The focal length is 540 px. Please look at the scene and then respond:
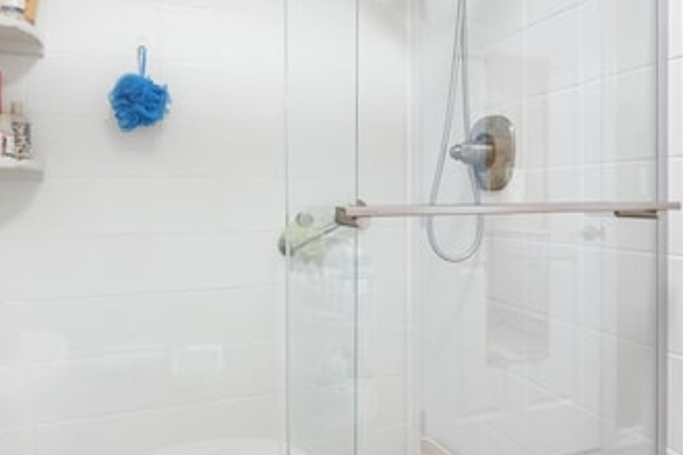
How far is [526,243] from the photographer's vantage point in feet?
3.65

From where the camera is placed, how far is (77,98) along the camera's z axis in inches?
56.8

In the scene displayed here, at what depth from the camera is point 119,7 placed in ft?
4.79

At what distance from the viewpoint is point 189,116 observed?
154 centimetres

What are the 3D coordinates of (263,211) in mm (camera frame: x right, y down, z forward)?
(-239, -52, 1628)

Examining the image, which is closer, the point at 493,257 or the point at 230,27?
the point at 493,257

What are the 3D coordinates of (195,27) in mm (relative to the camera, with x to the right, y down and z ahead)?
(-426, -584, 1527)

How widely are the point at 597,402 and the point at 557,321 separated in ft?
0.56

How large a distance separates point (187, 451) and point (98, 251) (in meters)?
0.63

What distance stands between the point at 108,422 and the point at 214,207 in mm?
665

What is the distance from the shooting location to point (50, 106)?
1.42m

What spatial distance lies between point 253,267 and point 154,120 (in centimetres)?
51

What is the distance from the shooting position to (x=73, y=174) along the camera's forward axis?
1.45 metres

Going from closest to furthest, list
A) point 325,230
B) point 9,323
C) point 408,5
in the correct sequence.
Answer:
point 325,230 → point 408,5 → point 9,323

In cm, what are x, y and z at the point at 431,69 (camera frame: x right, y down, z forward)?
(19, -35, 116)

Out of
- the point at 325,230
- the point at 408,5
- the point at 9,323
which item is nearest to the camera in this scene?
the point at 325,230

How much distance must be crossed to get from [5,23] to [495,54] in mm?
1132

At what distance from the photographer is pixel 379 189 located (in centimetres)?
93

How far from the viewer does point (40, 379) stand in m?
1.45

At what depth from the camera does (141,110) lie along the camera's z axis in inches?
56.2

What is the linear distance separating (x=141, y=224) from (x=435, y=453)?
3.22 feet

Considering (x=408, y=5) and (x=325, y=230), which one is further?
(x=408, y=5)

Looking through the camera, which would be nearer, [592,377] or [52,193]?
[592,377]
